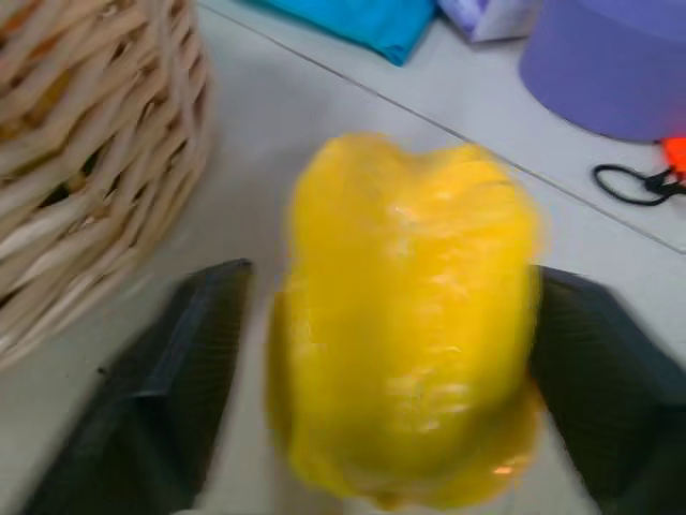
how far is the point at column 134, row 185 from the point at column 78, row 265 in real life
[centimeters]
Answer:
2.4 cm
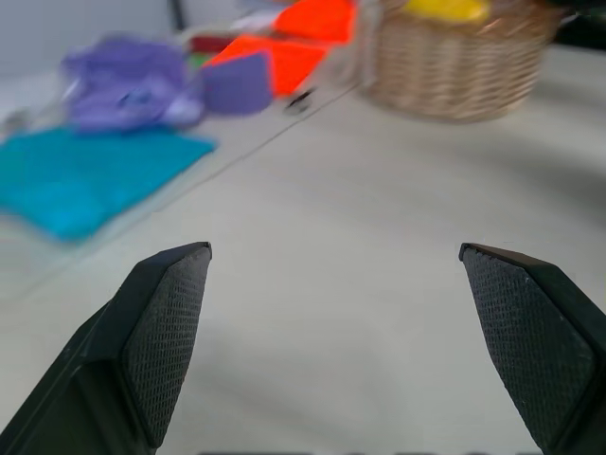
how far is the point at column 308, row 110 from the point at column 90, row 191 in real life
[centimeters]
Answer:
24.6 cm
